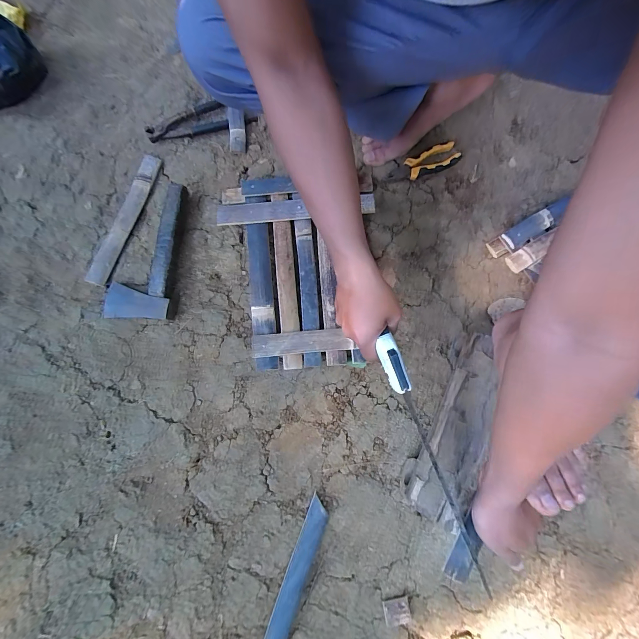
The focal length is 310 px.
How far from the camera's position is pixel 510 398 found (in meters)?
0.291

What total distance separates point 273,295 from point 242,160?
0.303 meters

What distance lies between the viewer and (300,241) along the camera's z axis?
1.836 feet

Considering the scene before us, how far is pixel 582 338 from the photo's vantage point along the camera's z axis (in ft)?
0.699

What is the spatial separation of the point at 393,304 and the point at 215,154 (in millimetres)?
501

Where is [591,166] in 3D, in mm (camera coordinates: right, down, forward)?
(147, -83, 165)

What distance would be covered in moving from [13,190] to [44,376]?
37.3cm

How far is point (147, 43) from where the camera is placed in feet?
2.271

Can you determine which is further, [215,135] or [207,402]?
[215,135]

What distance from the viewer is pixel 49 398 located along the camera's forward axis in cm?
54.3

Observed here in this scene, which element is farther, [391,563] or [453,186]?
[453,186]

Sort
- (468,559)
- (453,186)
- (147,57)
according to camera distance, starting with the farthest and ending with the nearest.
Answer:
(147,57) → (453,186) → (468,559)

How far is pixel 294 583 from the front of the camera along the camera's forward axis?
1.610 ft

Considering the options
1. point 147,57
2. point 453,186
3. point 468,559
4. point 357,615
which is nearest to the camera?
point 468,559

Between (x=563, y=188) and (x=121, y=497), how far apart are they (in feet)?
3.337

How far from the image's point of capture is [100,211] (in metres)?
0.595

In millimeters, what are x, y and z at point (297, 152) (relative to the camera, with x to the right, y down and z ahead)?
(-24, -184, 339)

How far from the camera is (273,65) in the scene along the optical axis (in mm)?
300

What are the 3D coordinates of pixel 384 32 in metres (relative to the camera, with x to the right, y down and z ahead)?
(0.075, -0.332, 0.354)

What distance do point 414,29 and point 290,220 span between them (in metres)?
0.309

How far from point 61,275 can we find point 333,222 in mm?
550

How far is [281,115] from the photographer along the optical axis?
0.326 metres

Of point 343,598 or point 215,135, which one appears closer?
point 343,598
